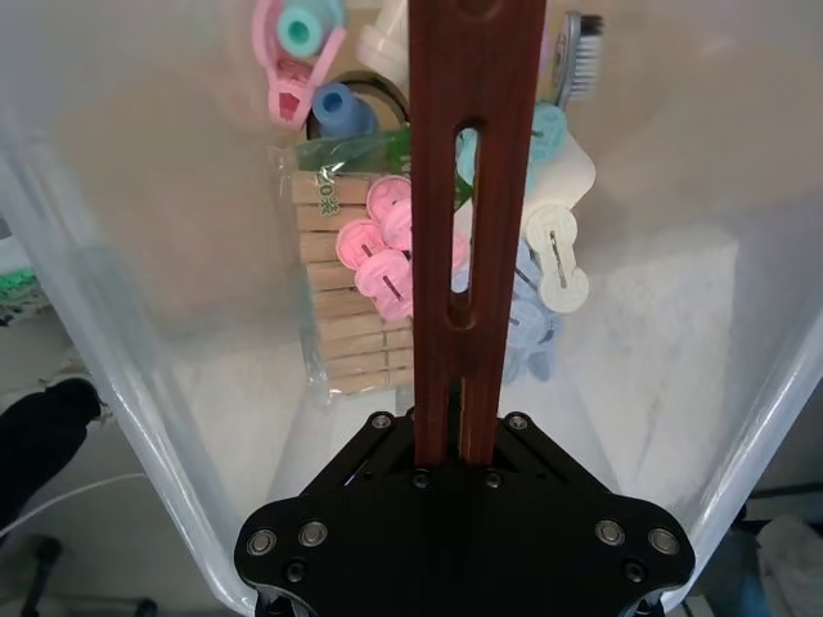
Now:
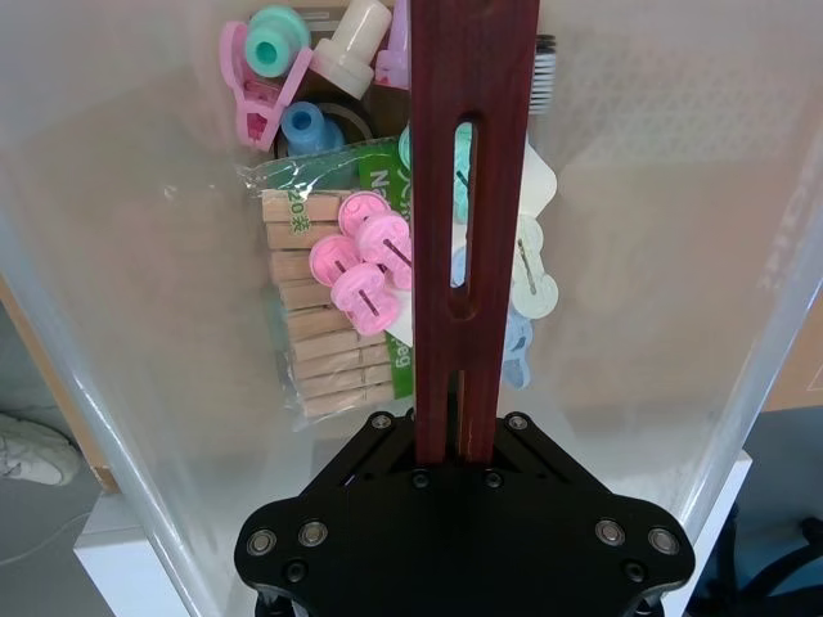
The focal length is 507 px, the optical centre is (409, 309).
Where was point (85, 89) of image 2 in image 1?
out of view
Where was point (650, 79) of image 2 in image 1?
out of view
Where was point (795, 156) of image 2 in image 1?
out of view
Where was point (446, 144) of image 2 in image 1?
on the gripper
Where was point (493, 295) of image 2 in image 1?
on the gripper
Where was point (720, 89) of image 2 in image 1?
out of view
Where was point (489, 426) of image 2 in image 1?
on the gripper
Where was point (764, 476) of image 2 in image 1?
out of view
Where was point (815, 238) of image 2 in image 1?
out of view
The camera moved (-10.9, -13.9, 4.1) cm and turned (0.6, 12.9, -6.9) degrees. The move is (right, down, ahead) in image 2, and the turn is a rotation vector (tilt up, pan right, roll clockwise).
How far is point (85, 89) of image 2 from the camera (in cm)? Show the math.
Match in image 1: out of view, so can't triangulate
Estimated depth ≈ 22.1 cm
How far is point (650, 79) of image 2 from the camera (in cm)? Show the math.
Match in image 1: out of view, so can't triangulate
Estimated depth ≈ 25.5 cm
